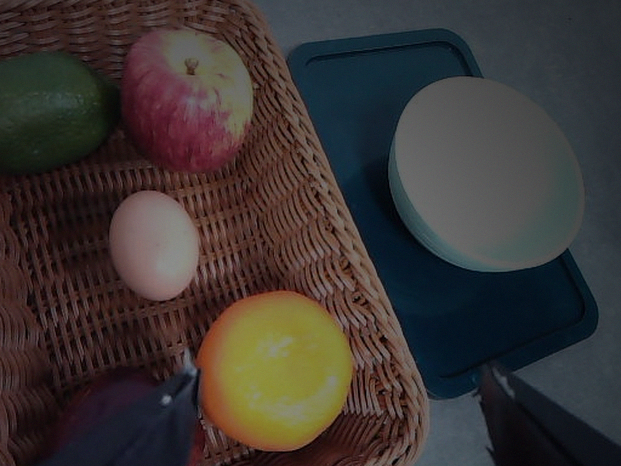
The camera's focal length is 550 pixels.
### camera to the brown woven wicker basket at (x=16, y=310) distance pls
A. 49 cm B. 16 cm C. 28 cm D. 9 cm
C

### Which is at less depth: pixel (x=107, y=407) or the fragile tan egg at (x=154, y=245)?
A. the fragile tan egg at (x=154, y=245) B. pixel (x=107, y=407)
B

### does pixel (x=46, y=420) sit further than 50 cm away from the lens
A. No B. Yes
A

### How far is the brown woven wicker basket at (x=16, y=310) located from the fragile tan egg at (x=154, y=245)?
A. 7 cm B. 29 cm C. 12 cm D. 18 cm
A

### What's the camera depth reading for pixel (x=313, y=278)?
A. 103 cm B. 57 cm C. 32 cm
C

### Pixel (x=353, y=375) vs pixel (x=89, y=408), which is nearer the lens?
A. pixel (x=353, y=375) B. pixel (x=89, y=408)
B

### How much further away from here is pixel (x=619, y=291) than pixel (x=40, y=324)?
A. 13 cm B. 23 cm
A

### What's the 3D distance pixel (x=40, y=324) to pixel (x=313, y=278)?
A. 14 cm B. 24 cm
A

